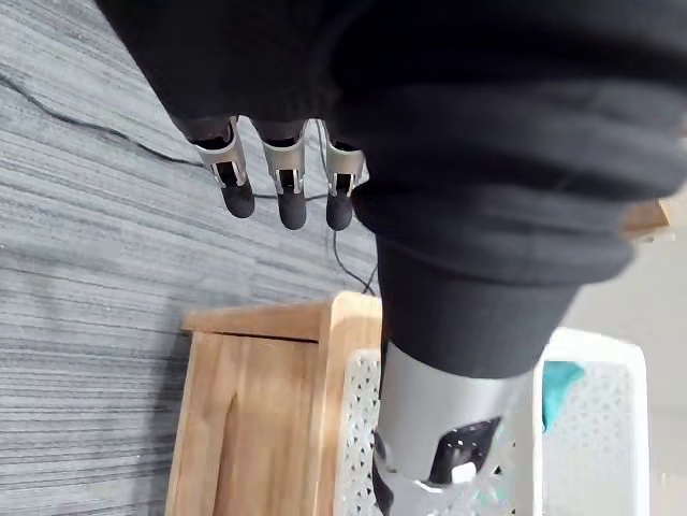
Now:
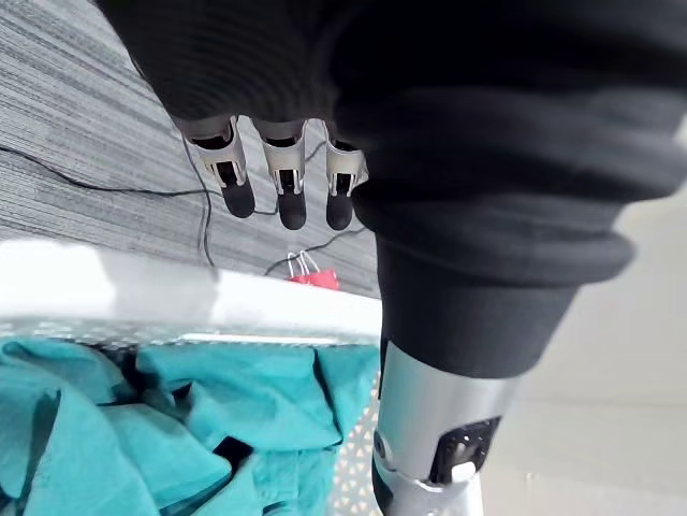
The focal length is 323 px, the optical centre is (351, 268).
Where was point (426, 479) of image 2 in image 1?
on the gripper
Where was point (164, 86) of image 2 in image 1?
on the gripper
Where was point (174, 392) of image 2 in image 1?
hidden
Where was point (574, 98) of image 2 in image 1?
on the gripper
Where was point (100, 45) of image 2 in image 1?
hidden
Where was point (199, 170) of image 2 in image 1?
hidden
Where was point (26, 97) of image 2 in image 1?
hidden
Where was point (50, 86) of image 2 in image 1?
hidden
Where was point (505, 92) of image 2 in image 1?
on the gripper
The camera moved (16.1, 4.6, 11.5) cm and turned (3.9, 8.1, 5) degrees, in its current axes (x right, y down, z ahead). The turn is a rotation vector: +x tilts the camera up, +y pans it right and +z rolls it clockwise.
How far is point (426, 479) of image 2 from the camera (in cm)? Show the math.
Same point in image 1: it moves with the camera, so can't triangulate
Depth ≈ 6.7 cm
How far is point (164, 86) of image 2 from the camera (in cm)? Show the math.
Same point in image 1: it moves with the camera, so can't triangulate
Depth ≈ 8.0 cm
